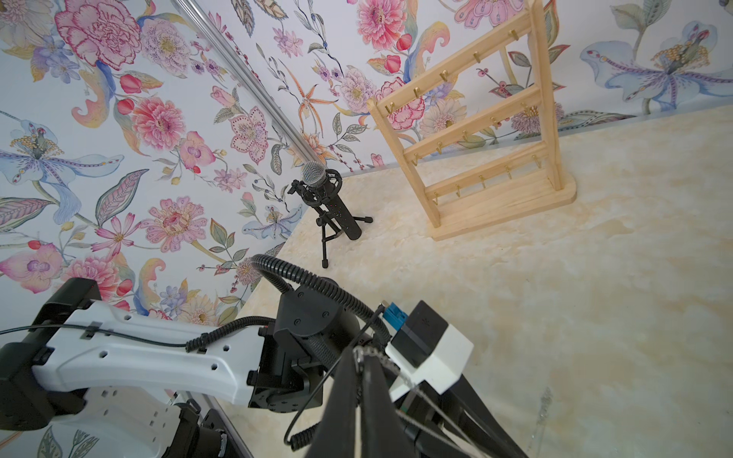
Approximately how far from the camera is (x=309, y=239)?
2.686ft

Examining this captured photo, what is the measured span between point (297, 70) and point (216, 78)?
0.876 feet

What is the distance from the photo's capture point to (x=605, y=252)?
342mm

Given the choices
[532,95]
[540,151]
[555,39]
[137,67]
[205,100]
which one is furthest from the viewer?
[205,100]

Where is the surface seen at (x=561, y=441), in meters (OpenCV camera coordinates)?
(0.210, 0.213, 0.264)

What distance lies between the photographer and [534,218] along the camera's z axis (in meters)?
0.428

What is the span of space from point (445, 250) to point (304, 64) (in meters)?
0.595

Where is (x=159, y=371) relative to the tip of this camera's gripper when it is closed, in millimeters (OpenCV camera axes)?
(-181, 78, 137)

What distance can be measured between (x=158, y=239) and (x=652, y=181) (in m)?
1.017

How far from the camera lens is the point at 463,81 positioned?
547mm

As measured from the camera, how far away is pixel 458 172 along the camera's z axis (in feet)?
1.981

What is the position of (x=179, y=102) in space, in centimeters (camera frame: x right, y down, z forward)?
(-50.3, -30.8, 72.2)

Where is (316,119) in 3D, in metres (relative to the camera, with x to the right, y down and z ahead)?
(-0.139, -0.312, 0.856)

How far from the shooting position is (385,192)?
28.87 inches

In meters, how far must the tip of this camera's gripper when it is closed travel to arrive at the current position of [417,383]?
0.120

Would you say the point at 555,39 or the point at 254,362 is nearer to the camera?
the point at 254,362

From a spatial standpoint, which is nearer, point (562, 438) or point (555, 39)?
point (562, 438)

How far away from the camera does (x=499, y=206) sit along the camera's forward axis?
466 mm

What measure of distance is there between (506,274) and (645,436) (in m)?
0.196

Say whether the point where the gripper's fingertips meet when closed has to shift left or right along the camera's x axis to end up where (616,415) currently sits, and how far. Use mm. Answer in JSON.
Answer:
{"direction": "right", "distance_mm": 256}

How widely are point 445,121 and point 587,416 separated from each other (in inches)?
22.04

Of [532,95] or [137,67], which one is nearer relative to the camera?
[532,95]

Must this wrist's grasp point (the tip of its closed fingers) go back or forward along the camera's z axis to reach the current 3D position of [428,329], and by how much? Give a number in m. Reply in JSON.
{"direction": "forward", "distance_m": 0.078}

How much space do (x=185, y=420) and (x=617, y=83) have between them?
90.3 centimetres

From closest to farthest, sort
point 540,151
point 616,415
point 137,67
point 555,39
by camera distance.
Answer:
1. point 616,415
2. point 540,151
3. point 555,39
4. point 137,67

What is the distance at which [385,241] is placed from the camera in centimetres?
60.5

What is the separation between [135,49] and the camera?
25.71 inches
